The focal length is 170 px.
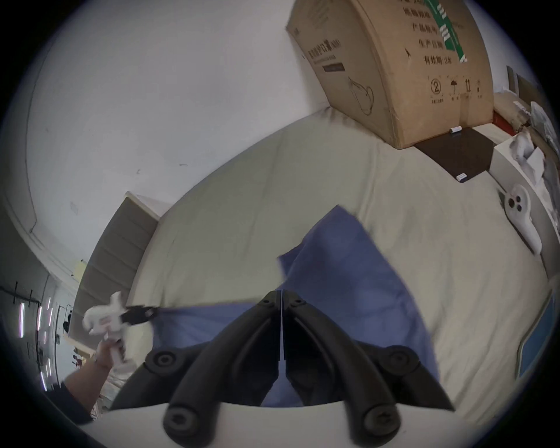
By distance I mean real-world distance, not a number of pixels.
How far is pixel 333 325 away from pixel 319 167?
403mm

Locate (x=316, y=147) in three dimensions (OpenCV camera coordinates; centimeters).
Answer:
(11.6, -24.8, 48.8)

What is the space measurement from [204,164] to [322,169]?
2.692ft

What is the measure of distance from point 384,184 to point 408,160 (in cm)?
10.0

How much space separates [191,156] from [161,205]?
55.2 centimetres

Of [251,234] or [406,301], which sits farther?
[251,234]

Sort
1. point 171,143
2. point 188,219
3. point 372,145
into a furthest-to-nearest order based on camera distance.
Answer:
1. point 171,143
2. point 188,219
3. point 372,145

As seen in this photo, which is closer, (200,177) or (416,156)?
(416,156)

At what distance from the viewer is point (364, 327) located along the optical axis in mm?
166

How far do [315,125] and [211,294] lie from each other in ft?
2.29

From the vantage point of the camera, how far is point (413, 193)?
0.23 meters

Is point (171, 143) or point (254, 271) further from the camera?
point (171, 143)

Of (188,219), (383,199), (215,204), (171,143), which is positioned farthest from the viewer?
(171,143)

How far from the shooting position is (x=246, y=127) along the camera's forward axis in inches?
31.26

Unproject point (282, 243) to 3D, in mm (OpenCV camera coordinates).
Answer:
(5, 38, 323)

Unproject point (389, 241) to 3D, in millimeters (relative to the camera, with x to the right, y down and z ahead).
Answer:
(167, 26, 217)

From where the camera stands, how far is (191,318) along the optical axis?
320 millimetres

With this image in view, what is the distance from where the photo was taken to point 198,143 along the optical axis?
2.714 ft

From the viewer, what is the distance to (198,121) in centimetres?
73.0

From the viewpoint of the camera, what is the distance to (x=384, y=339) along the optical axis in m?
0.14

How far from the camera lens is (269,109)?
0.73 metres

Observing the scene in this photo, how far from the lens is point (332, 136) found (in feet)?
1.58

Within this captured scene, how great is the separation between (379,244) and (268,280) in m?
0.20
